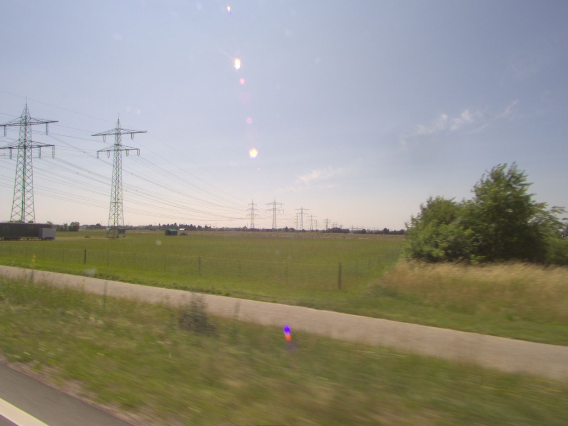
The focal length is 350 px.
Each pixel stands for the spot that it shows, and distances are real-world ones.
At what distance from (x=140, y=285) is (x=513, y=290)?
51.9ft

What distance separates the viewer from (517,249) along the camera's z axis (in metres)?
20.4

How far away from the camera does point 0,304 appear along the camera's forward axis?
21.4ft

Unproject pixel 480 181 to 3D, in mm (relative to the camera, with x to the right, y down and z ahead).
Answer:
(12231, -1885, 22561)

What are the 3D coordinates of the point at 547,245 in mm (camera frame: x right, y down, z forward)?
(14429, 1707, 19912)

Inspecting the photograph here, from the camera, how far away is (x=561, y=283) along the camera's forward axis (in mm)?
14292

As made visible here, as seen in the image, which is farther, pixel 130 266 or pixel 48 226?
pixel 48 226

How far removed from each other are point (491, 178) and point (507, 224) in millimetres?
3330

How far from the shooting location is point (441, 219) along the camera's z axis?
79.2 ft

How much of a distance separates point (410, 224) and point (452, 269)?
27.5 feet

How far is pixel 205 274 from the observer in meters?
18.0

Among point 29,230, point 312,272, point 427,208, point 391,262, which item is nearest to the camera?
point 312,272

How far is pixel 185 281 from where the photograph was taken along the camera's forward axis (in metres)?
16.3

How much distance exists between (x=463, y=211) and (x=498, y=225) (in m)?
2.25

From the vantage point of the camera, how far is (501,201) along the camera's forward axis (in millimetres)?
20661

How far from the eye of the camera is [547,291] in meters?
13.0

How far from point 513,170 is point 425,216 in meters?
5.54

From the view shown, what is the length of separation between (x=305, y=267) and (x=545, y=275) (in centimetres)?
1252

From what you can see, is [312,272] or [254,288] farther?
[312,272]

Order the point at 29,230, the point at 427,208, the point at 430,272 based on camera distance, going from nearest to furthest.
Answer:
1. the point at 430,272
2. the point at 427,208
3. the point at 29,230

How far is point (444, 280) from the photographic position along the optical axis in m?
15.3

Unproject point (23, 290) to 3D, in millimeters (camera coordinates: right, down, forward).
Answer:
(-6288, 1797, 8044)

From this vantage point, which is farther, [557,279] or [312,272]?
[312,272]
